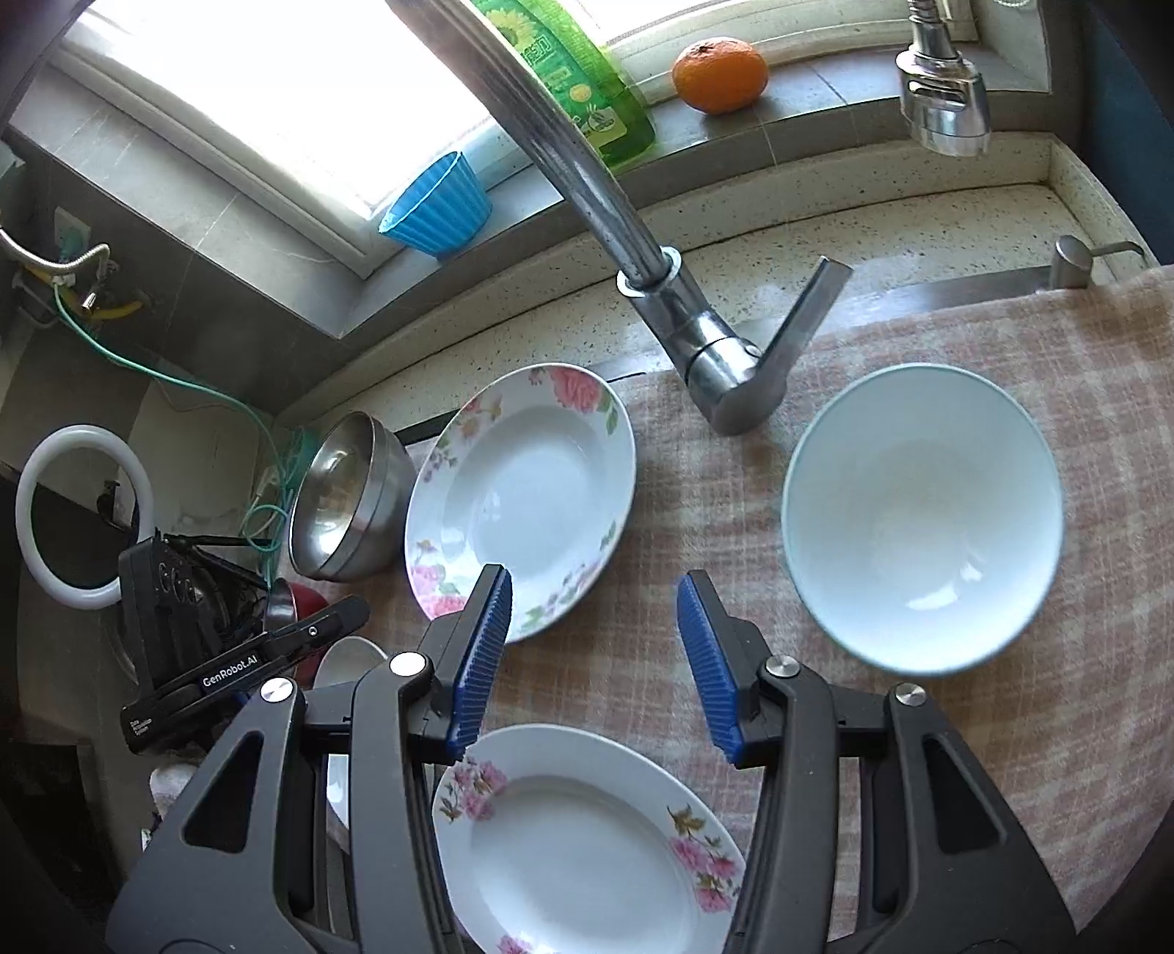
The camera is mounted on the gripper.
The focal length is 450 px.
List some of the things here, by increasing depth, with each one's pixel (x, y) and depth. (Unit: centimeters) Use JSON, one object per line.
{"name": "white bowl", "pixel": [922, 514], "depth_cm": 15.1}
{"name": "metal faucet", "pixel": [737, 385], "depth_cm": 19.0}
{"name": "white floral plate", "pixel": [534, 476], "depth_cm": 29.9}
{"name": "blue plastic cup", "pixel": [442, 210], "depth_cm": 34.5}
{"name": "stainless steel bowl", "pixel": [348, 516], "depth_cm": 35.4}

